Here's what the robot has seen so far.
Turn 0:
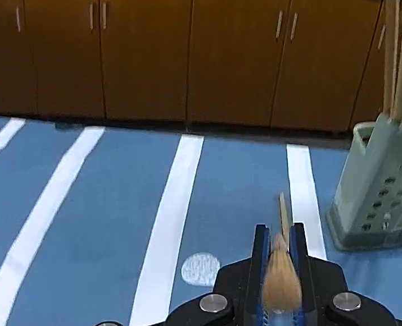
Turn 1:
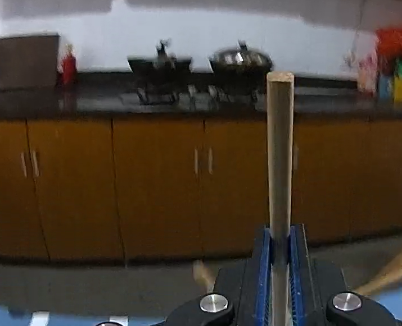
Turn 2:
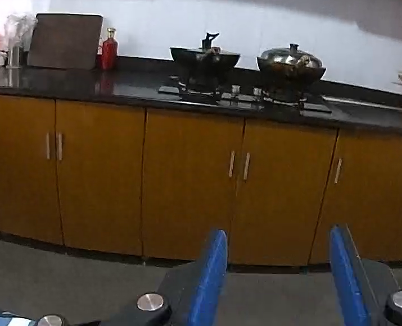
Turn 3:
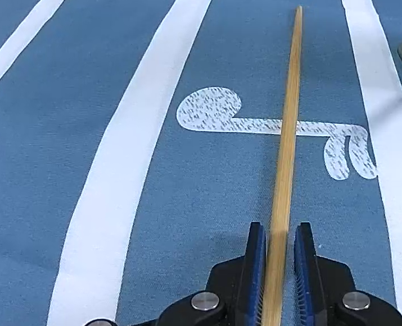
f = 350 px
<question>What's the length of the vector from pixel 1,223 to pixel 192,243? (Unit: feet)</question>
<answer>0.3</answer>
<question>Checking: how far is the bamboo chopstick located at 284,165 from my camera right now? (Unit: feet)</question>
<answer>0.5</answer>
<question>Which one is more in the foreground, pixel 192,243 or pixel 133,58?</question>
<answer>pixel 192,243</answer>
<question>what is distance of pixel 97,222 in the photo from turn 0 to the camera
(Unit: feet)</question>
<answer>1.1</answer>
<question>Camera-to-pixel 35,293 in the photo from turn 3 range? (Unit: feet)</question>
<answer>0.4</answer>
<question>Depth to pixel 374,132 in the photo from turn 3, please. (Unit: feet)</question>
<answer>0.5</answer>
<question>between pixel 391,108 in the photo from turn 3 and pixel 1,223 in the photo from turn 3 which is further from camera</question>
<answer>pixel 391,108 in the photo from turn 3</answer>
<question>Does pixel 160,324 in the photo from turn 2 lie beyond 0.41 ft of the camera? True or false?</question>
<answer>False.</answer>
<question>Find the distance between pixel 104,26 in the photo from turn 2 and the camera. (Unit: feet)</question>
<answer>5.7</answer>
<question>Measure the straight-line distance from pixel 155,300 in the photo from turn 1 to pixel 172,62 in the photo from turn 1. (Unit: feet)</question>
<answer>3.3</answer>
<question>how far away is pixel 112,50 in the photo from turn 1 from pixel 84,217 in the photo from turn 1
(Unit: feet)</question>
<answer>3.0</answer>
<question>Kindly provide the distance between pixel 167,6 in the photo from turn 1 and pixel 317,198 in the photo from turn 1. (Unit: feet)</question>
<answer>4.2</answer>
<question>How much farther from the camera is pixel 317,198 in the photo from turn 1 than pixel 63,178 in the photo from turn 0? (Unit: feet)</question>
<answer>4.1</answer>
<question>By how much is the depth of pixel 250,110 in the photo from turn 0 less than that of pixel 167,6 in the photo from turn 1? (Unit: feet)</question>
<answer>0.8</answer>
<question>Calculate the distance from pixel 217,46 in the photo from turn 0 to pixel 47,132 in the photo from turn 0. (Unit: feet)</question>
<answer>3.4</answer>
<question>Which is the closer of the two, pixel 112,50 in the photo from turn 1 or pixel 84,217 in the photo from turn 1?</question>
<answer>pixel 84,217 in the photo from turn 1</answer>
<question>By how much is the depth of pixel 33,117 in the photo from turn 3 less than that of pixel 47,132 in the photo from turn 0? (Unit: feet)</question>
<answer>0.8</answer>
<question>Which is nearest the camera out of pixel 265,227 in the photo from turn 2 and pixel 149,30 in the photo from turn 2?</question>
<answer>pixel 265,227 in the photo from turn 2</answer>
